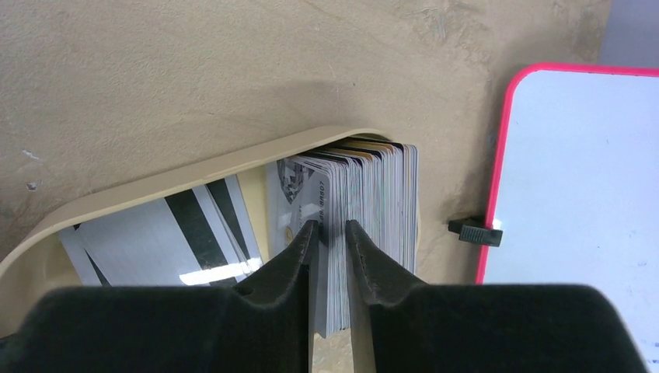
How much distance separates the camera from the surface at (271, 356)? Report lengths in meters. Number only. 0.056
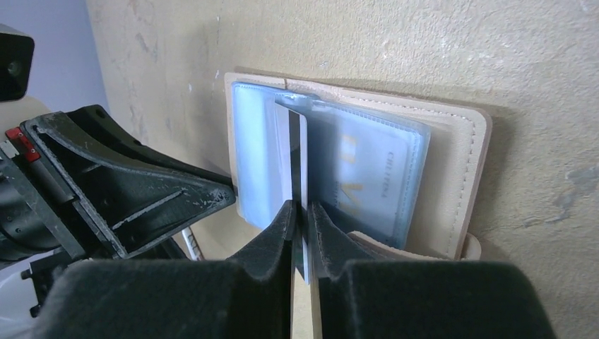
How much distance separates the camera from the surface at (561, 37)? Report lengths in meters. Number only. 0.076
